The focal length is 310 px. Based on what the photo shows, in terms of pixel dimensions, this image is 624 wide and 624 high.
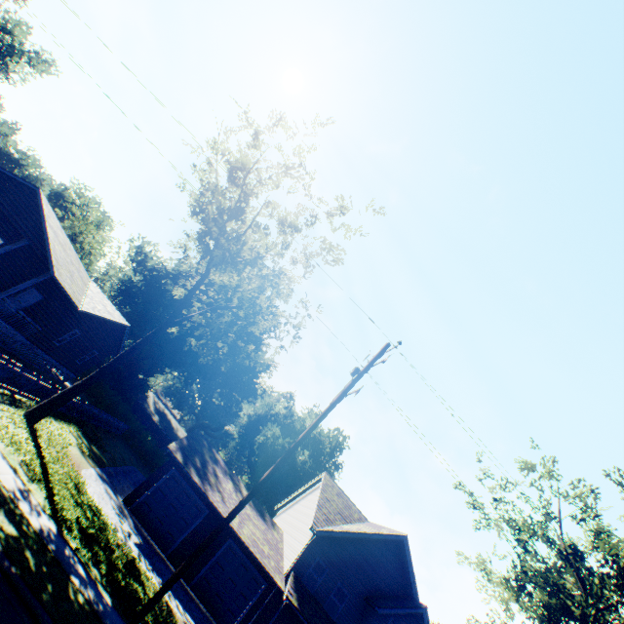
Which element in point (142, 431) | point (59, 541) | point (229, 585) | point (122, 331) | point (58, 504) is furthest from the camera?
point (142, 431)

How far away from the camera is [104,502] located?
1541 centimetres

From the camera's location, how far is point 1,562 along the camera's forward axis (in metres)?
6.74

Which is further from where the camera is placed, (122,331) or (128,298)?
(128,298)

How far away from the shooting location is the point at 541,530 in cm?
1659

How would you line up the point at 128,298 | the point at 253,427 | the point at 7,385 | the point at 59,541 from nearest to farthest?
the point at 59,541 → the point at 7,385 → the point at 128,298 → the point at 253,427

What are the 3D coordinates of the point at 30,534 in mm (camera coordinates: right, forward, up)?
(-7417, 8227, -5874)

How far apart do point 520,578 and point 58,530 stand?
25.1 meters

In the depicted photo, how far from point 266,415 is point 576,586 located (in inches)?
1945

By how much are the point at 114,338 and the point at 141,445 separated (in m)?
16.5

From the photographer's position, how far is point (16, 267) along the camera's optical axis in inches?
845

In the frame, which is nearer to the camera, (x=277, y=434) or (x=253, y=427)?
(x=277, y=434)

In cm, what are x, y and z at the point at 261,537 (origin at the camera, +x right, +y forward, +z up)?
(-330, 2053, -1485)

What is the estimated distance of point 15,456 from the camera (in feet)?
35.3

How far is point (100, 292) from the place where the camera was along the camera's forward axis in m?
27.0

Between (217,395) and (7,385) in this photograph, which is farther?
(217,395)

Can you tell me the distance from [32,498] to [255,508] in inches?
670

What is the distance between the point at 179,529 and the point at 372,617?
510 inches

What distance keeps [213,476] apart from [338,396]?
1487 centimetres

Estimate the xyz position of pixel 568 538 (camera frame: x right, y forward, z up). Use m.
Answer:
(14.64, 17.78, -12.92)

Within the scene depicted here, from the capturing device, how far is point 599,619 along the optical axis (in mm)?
15406

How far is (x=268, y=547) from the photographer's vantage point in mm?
20312

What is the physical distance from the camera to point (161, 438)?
46781mm
